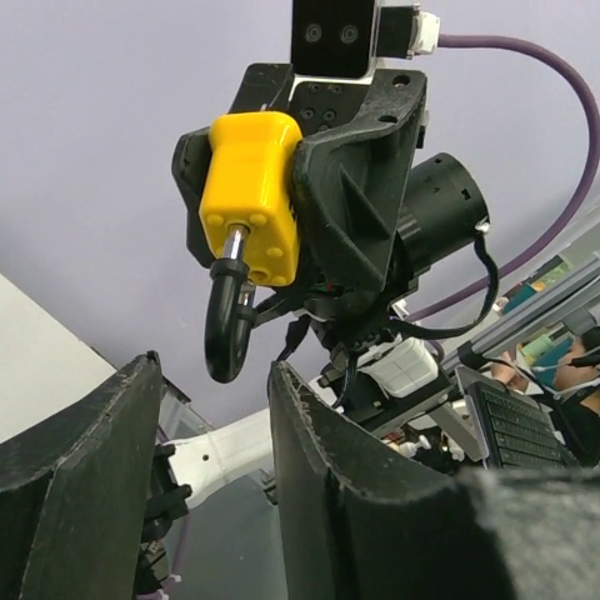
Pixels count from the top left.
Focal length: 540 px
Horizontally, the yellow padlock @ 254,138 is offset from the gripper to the right.
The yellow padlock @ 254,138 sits 15.4 centimetres from the camera.
